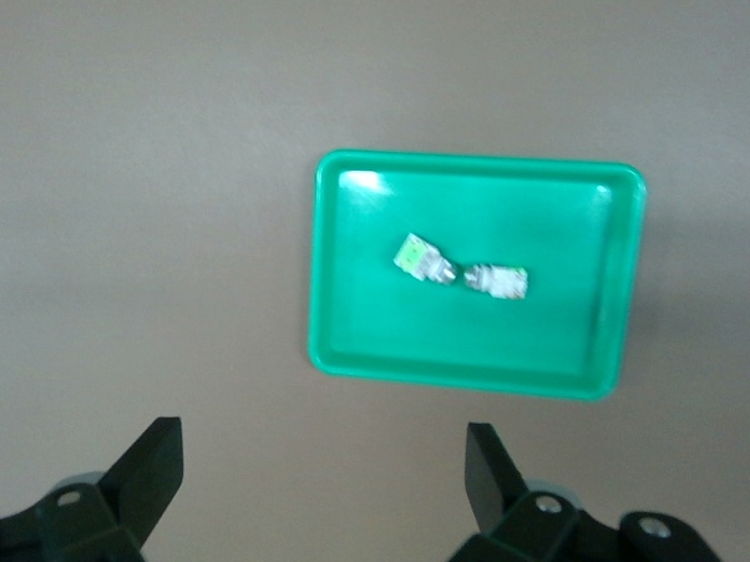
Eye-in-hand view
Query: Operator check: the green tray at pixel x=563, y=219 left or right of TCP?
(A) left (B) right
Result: B
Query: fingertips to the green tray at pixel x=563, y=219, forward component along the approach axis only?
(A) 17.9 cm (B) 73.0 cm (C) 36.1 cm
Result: C
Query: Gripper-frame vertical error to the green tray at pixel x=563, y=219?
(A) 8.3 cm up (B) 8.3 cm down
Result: A
